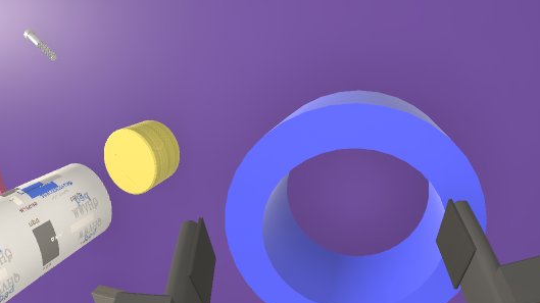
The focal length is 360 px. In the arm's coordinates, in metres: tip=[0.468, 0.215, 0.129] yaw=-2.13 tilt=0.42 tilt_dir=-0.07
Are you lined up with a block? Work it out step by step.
Block: at (104, 298)
Where the gripper would land: (341, 176)
Gap right in the picture ≈ -0.178 m
Gap up in the picture ≈ -0.101 m
Picture right, in the arm's axes = (cos(yaw), sin(yaw)) = (cos(-2.13), sin(-2.13)) = (-0.531, -0.848)
Picture up, in the arm's axes = (-sin(yaw), cos(yaw)) = (0.848, -0.531)
Move = gap right * picture right + gap up * picture up = -0.178 * (-0.531, -0.848) + (-0.101) * (0.848, -0.531) = (0.009, 0.205) m
Goal = tip + move = (0.468, 0.215) + (0.009, 0.205) = (0.477, 0.420) m
Distance to move = sqrt(0.009^2 + 0.205^2) = 0.205 m
Lined up (within 0.02 m)? 0.205 >= 0.02, so no
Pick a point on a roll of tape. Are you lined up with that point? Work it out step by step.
Roll of tape: at (321, 271)
Where the gripper would land: (341, 176)
Gap right in the picture ≈ -0.009 m
Gap up in the picture ≈ -0.044 m
Picture right, in the arm's axes = (cos(yaw), sin(yaw)) = (cos(-2.13), sin(-2.13)) = (-0.531, -0.848)
Picture up, in the arm's axes = (-sin(yaw), cos(yaw)) = (0.848, -0.531)
Move = gap right * picture right + gap up * picture up = -0.009 * (-0.531, -0.848) + (-0.044) * (0.848, -0.531) = (-0.033, 0.031) m
Goal = tip + move = (0.468, 0.215) + (-0.033, 0.031) = (0.435, 0.246) m
Distance to move = sqrt((-0.033)^2 + 0.031^2) = 0.045 m
Lined up (within 0.02 m)? 0.045 >= 0.02, so no
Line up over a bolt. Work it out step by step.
Bolt: at (40, 44)
Where the gripper would land: (341, 176)
Gap right in the picture ≈ -0.200 m
Gap up in the picture ≈ 0.091 m
Picture right, in the arm's axes = (cos(yaw), sin(yaw)) = (cos(-2.13), sin(-2.13)) = (-0.531, -0.848)
Picture up, in the arm's axes = (-sin(yaw), cos(yaw)) = (0.848, -0.531)
Move = gap right * picture right + gap up * picture up = -0.200 * (-0.531, -0.848) + 0.091 * (0.848, -0.531) = (0.183, 0.121) m
Goal = tip + move = (0.468, 0.215) + (0.183, 0.121) = (0.651, 0.336) m
Distance to move = sqrt(0.183^2 + 0.121^2) = 0.219 m
Lined up already (within 0.02 m)? 0.219 >= 0.02, so no
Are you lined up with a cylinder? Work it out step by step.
Cylinder: at (141, 156)
Where the gripper would land: (341, 176)
Gap right in the picture ≈ -0.100 m
Gap up in the picture ≈ 0.018 m
Picture right, in the arm's axes = (cos(yaw), sin(yaw)) = (cos(-2.13), sin(-2.13)) = (-0.531, -0.848)
Picture up, in the arm's axes = (-sin(yaw), cos(yaw)) = (0.848, -0.531)
Move = gap right * picture right + gap up * picture up = -0.100 * (-0.531, -0.848) + 0.018 * (0.848, -0.531) = (0.068, 0.075) m
Goal = tip + move = (0.468, 0.215) + (0.068, 0.075) = (0.536, 0.290) m
Distance to move = sqrt(0.068^2 + 0.075^2) = 0.101 m
Lined up (within 0.02 m)? 0.101 >= 0.02, so no
